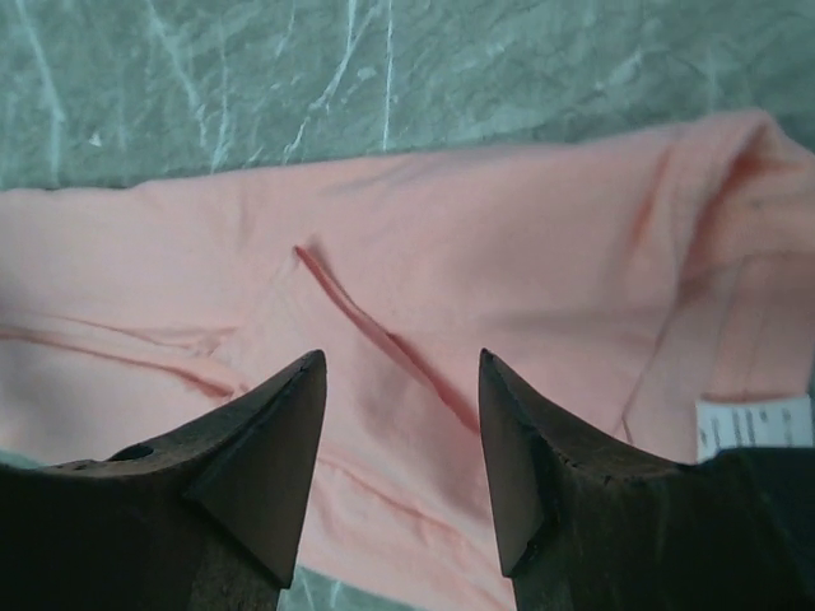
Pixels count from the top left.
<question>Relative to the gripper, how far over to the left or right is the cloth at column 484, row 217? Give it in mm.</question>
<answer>Right 31 millimetres</answer>
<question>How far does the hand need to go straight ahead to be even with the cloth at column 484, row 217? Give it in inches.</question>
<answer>2.8 inches</answer>
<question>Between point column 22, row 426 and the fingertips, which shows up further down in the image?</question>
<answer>Point column 22, row 426</answer>
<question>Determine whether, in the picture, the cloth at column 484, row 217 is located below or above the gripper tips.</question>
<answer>Above</answer>
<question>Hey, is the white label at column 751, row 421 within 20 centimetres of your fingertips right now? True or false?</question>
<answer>True</answer>
